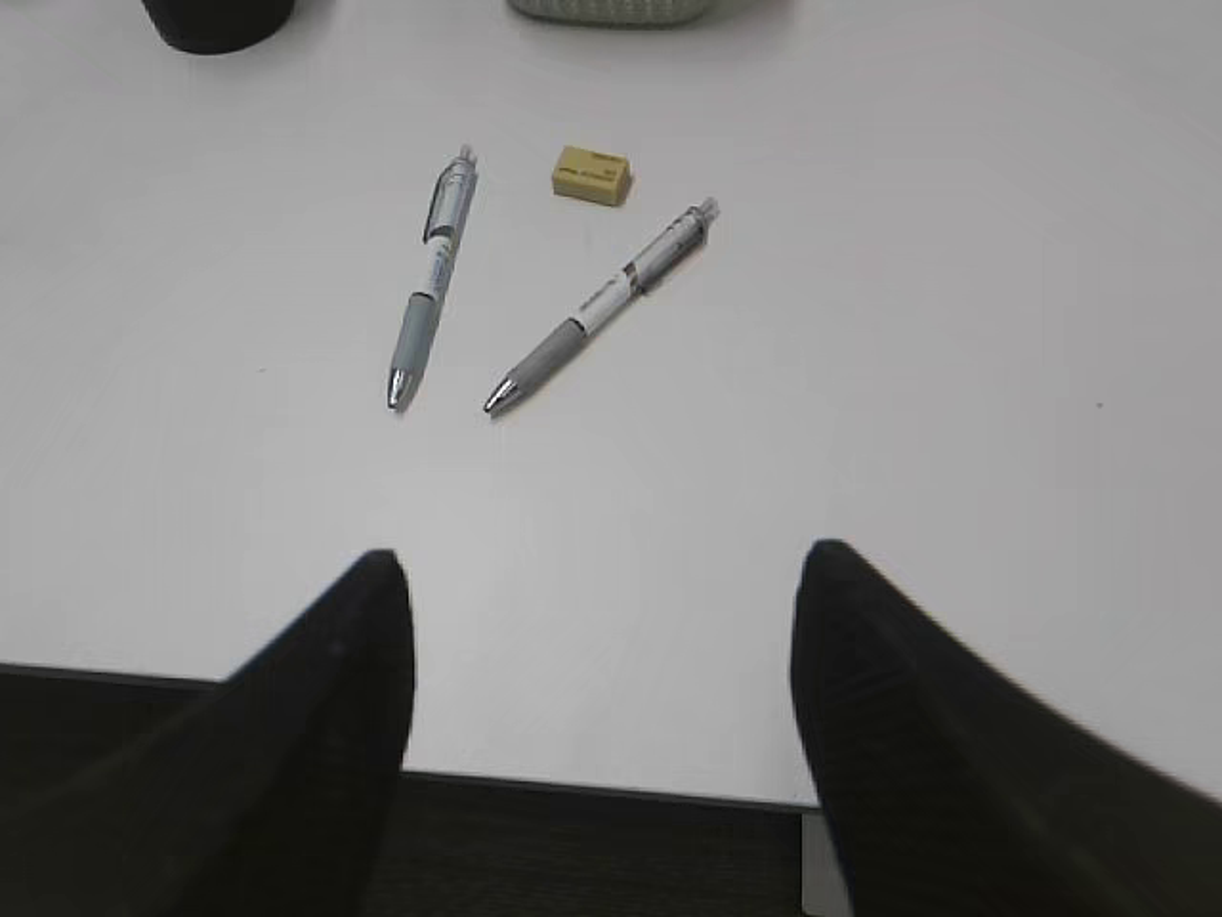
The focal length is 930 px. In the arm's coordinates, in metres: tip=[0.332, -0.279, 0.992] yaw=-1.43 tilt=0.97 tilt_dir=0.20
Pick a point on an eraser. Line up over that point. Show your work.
Eraser: at (587, 176)
Spot straight below the gripper: (652, 837)
Offset right in the image ≈ -0.020 m
Offset up in the image ≈ 0.281 m
Image right, in the arm's axes = (cos(yaw), sin(yaw)) = (cos(-1.43), sin(-1.43)) = (0.140, -0.990)
Image up, in the arm's axes = (-sin(yaw), cos(yaw)) = (0.990, 0.140)
Move = offset right × image right + offset up × image up = -0.020 × (0.140, -0.990) + 0.281 × (0.990, 0.140) = (0.275, 0.059) m
New position = tip + move = (0.332, -0.279) + (0.275, 0.059) = (0.607, -0.220) m
Distance to move = √(0.275² + 0.059²) = 0.281 m
Lined up before the move (within 0.02 m)? 0.281 ≥ 0.02, so no
